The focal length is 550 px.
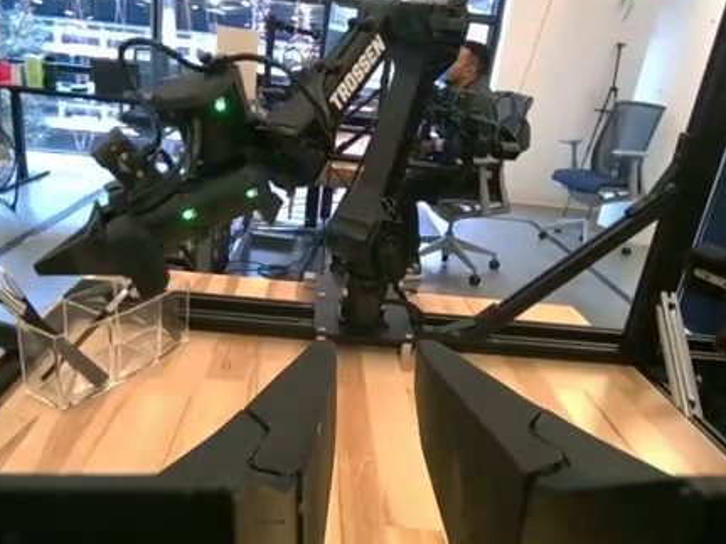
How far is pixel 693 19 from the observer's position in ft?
11.660

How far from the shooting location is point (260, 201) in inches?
19.37

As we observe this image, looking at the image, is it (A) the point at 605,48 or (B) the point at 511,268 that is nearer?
(B) the point at 511,268

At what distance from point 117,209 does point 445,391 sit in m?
0.429

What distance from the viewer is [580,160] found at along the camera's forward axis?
162.23 inches

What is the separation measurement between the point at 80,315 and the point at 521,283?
9.332ft

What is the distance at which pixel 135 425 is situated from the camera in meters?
0.489

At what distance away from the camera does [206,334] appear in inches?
26.19

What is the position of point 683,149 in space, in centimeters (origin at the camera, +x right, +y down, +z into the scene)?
(36.5, -14.1, 64.5)

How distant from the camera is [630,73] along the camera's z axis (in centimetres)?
395.5

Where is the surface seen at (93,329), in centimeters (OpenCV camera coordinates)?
(-26.5, 5.6, 51.9)

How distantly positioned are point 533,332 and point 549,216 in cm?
375.5

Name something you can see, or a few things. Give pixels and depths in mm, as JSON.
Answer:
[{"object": "container", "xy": [106, 339], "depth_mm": 534}]

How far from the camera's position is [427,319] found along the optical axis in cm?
74.5

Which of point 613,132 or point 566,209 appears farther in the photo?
point 566,209

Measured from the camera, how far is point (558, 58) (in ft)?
12.960

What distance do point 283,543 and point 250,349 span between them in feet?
2.018

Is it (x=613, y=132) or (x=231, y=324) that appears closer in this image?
(x=231, y=324)
